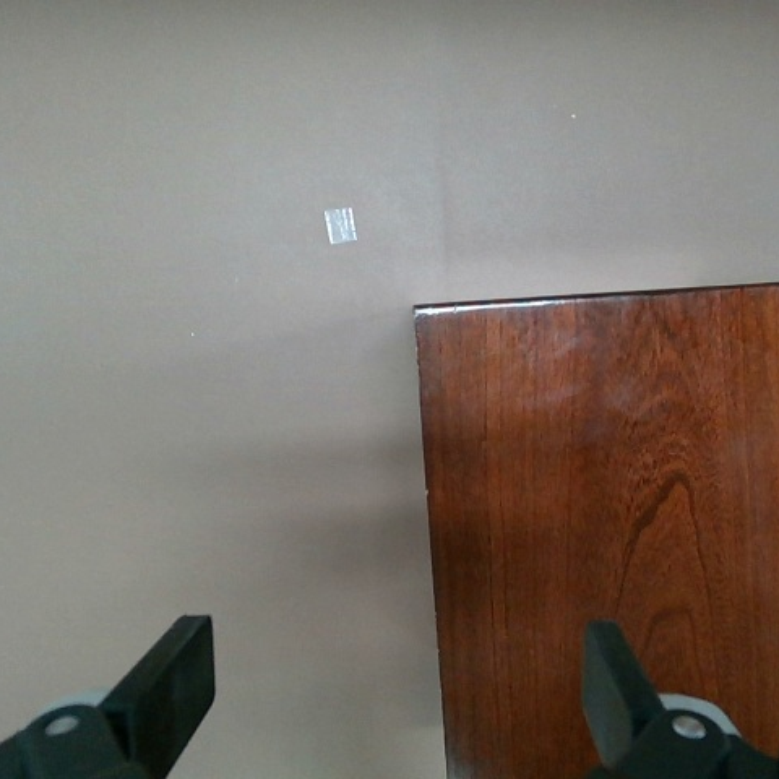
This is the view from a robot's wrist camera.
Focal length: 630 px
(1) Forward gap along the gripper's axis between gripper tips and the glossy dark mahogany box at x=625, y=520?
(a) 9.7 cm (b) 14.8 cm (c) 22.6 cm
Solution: c
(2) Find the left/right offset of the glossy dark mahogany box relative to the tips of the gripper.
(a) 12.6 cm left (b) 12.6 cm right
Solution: b
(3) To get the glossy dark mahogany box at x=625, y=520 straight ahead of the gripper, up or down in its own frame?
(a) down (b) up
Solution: a
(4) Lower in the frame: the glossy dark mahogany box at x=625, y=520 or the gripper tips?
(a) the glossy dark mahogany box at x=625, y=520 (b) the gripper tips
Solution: b
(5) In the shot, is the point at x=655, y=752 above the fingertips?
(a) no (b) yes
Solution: a
